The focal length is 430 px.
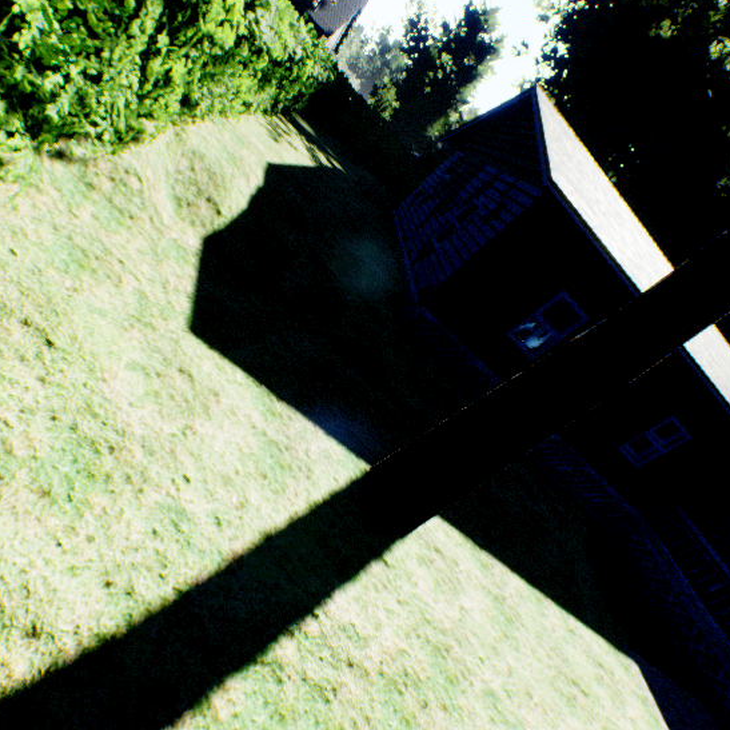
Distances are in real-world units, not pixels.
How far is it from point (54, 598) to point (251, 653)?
55.1 inches

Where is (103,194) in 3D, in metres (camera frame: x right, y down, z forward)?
(-3.37, -2.21, 5.29)

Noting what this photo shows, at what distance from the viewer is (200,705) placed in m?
2.74

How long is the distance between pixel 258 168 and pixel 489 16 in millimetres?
71470

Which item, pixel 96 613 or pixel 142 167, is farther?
pixel 142 167

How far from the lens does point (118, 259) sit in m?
4.75

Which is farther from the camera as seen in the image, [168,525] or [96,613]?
[168,525]

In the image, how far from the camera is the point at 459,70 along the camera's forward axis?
2452 inches

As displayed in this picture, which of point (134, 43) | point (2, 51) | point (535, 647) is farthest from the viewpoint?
point (535, 647)

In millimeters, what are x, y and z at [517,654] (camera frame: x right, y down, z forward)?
(1941, 3692, 5730)

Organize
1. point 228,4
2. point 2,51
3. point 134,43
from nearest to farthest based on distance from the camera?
point 2,51, point 134,43, point 228,4

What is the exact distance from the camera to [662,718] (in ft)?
25.6

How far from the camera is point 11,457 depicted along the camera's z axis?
2.77 m

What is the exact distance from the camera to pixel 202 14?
5024 millimetres

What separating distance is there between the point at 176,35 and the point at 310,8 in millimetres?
34147

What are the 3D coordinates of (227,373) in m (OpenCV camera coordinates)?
(-1.61, 0.08, 4.94)

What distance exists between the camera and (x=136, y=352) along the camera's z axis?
13.5 feet

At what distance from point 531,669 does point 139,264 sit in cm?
708

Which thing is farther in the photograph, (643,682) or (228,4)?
(643,682)

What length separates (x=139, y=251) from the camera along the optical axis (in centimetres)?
513

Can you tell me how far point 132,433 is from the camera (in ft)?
11.6

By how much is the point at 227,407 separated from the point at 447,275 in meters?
6.53

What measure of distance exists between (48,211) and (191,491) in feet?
11.2
